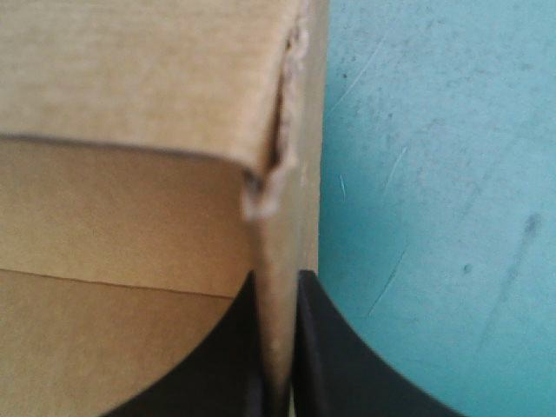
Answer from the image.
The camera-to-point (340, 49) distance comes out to 21.4 centimeters.
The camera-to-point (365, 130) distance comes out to 21.6 centimeters.
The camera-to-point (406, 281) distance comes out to 22.1 centimeters.
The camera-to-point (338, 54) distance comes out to 21.5 centimeters.
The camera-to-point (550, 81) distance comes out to 20.1 centimeters.
